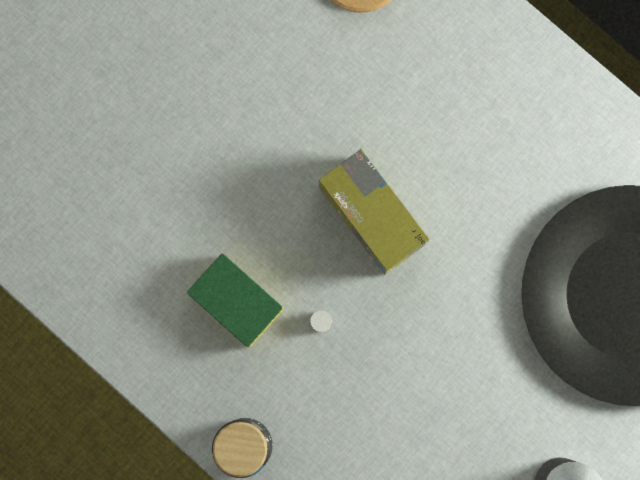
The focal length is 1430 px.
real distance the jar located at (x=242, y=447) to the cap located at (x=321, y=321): 0.2 meters.
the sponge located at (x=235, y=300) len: 0.1 meters.
